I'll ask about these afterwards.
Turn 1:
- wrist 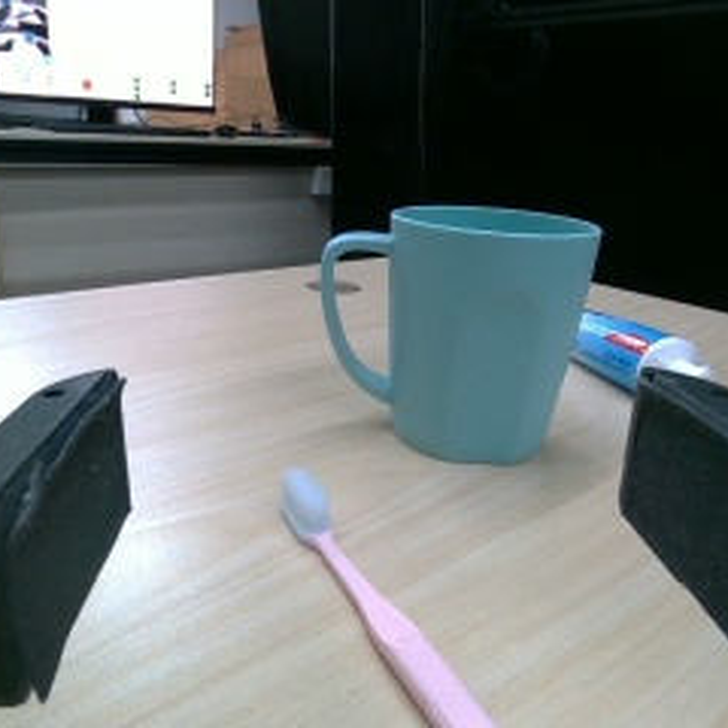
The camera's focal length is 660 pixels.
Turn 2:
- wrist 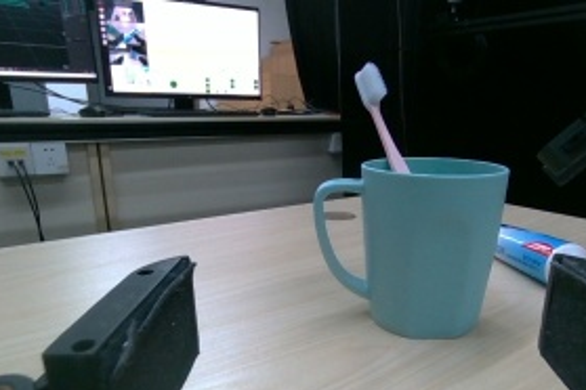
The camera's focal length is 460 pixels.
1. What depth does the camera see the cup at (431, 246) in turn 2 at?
253 mm
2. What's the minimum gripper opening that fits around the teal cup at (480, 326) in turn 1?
108 mm
